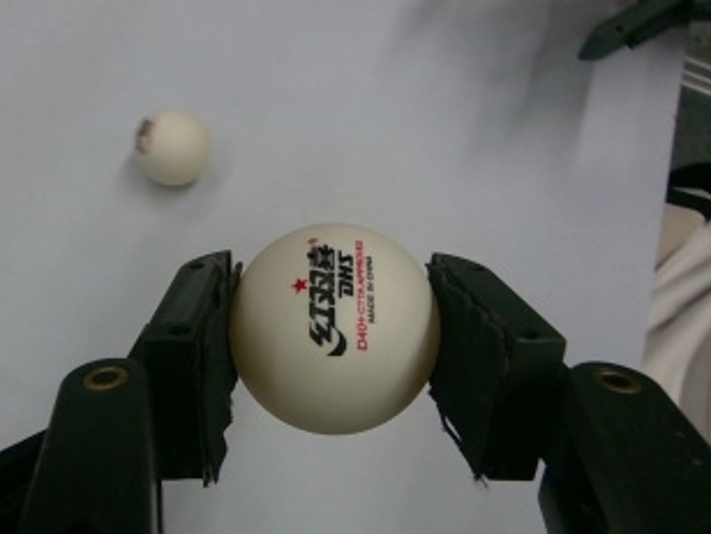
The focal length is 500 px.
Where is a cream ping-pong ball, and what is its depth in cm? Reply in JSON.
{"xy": [333, 313], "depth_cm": 7.3}
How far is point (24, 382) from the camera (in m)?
0.24
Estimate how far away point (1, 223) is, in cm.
26.8
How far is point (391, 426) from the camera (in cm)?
24.7
